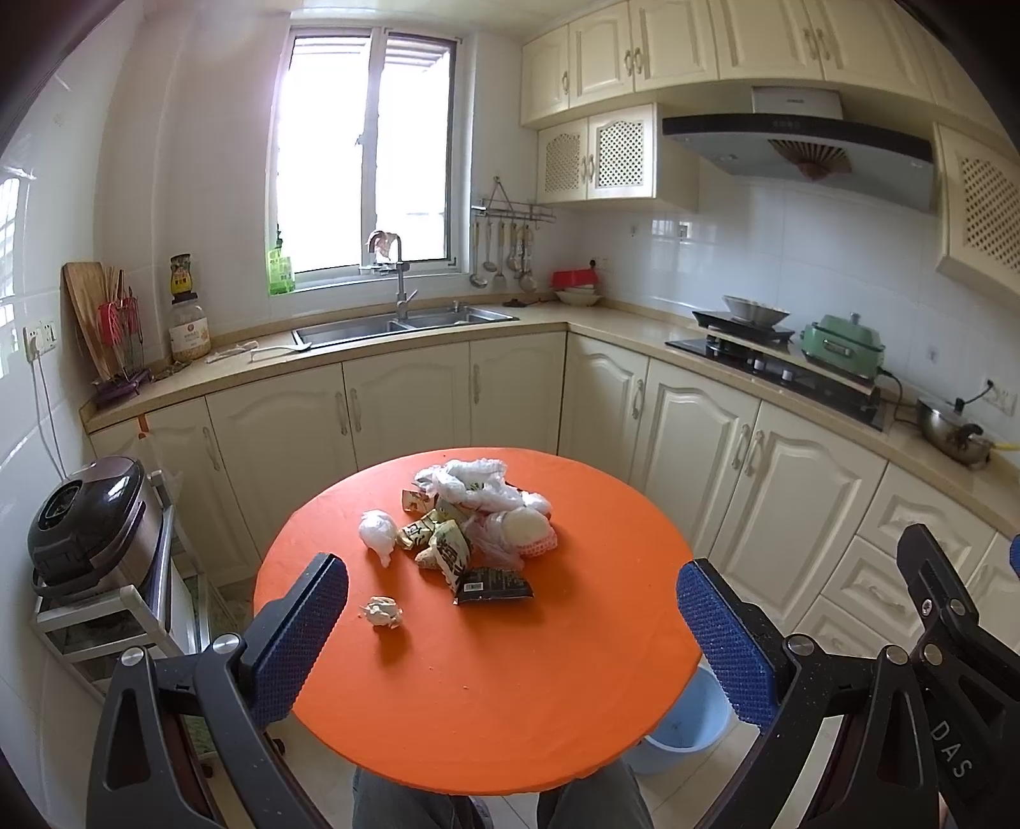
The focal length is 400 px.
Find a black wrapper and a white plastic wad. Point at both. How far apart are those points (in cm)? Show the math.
Black wrapper: pixel (494, 584), depth ~ 44.4 cm
White plastic wad: pixel (377, 532), depth ~ 48.9 cm
Gap across the image ~ 16.2 cm
Depth gap = 48.9 - 44.4 = 4.5 cm
Total distance = sqrt(gap across the image**2 + depth gap**2) = sqrt(16.2**2 + 4.5**2) = 16.8 cm
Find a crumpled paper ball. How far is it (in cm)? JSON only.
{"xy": [382, 612], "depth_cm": 38.8}
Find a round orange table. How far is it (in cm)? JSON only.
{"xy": [484, 688], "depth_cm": 34.1}
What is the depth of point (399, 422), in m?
1.260
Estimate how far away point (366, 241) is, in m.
1.448
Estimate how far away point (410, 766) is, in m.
0.260
